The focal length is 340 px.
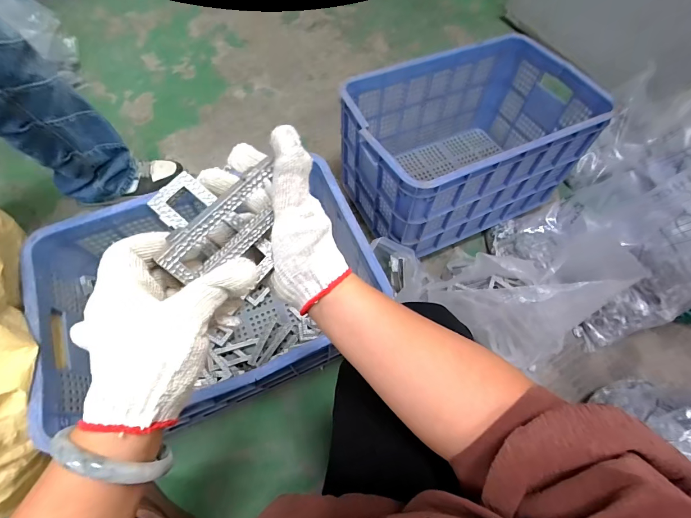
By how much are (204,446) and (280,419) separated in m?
0.147

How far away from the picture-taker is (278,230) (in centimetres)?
25.7

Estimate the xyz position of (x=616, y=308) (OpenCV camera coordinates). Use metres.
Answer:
(0.587, 0.107, 0.728)

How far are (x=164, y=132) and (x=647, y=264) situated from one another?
4.312ft

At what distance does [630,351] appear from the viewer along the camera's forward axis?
785 millimetres

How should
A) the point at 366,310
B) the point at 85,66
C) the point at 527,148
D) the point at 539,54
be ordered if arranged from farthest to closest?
the point at 85,66, the point at 539,54, the point at 527,148, the point at 366,310

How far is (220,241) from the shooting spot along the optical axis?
0.275m

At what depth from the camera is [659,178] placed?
79.7 centimetres

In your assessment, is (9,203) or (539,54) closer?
(539,54)

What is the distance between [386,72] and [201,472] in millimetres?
908

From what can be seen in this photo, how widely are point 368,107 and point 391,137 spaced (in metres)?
0.138

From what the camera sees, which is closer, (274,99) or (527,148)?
(527,148)

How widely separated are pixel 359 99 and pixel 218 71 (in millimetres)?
637

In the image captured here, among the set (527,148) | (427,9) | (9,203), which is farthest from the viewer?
(427,9)

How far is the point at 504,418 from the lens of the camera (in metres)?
0.243

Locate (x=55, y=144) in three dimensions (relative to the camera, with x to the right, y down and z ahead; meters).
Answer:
(-0.569, -0.224, 0.657)

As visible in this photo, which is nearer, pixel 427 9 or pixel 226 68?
pixel 226 68

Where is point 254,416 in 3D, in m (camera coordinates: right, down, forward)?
(-0.182, 0.314, 0.669)

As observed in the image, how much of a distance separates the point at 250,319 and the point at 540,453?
0.655 meters

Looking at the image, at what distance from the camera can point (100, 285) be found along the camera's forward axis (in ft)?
0.709

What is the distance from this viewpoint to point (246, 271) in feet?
0.852

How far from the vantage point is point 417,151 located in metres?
0.988

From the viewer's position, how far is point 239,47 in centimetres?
118.2
